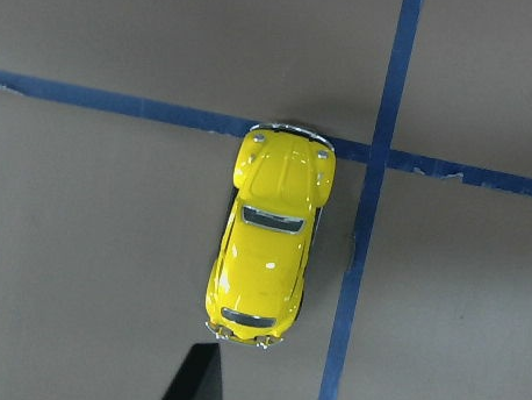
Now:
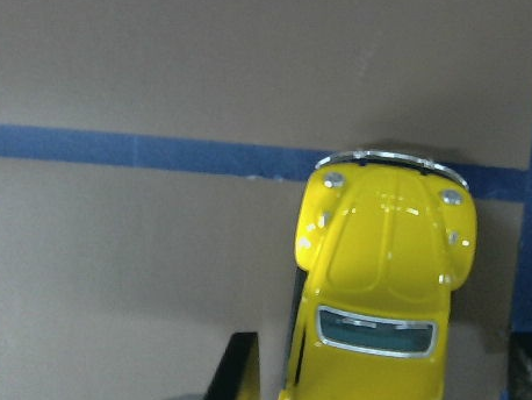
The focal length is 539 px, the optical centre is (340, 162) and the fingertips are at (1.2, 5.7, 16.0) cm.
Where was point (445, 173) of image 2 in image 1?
[322, 141]
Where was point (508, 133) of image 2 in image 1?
[361, 122]
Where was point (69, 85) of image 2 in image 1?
[104, 63]
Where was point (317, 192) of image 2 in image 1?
[249, 144]
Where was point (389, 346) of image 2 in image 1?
[278, 227]
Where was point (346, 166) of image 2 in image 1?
[267, 131]
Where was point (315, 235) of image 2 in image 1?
[245, 168]
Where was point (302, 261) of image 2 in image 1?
[236, 182]
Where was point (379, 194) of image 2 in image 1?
[283, 149]
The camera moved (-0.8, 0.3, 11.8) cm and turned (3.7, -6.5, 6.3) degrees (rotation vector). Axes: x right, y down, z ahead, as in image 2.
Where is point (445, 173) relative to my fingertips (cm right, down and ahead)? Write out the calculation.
Same point in image 1: (322, 141)
Lens distortion: small
Corrected for the turn = (322, 141) rotated by (-3.7, 6.5, -6.3) degrees = (383, 175)
Shift in x = 383 - 445 = -62 px
Pixels from centre = 383 - 340 = 43 px
Depth = (focal length * move right - pixels from centre * move ahead) / shift = (539 * (-0.8) - 43 * 11.8) / (-62) = (-431.2 - 507.4) / (-62) = -938.6 / (-62) = 15.1 cm
Right of the camera = (x - centre x) * depth / focal length = (445 - 340) * 15.1 / 539 = 2.9 cm
Down from the camera = (y - centre y) * depth / focal length = (173 - 162) * 15.1 / 539 = 0.3 cm
Offset = (right, down, depth) - fingertips = (2.9, 0.3, 15.1) - (1.2, 5.7, 16.0) = (1.7, -5.4, -0.9) cm
Between the fingers? no
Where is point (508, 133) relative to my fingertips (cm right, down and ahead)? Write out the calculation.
Same point in image 1: (361, 122)
Lens distortion: small
Corrected for the turn = (361, 122) rotated by (-3.7, 6.5, -6.3) degrees = (420, 151)
Shift in x = 420 - 508 = -88 px
Pixels from centre = 420 - 340 = 80 px
Depth = (focal length * move right - pixels from centre * move ahead) / shift = (539 * (-0.8) - 80 * 11.8) / (-88) = (-431.2 - 944) / (-88) = -1375.2 / (-88) = 15.6 cm
Right of the camera = (x - centre x) * depth / focal length = (508 - 340) * 15.6 / 539 = 4.9 cm
Down from the camera = (y - centre y) * depth / focal length = (133 - 162) * 15.6 / 539 = -0.8 cm
Offset = (right, down, depth) - fingertips = (4.9, -0.8, 15.6) - (1.2, 5.7, 16.0) = (3.7, -6.5, -0.4) cm
Between the fingers? no
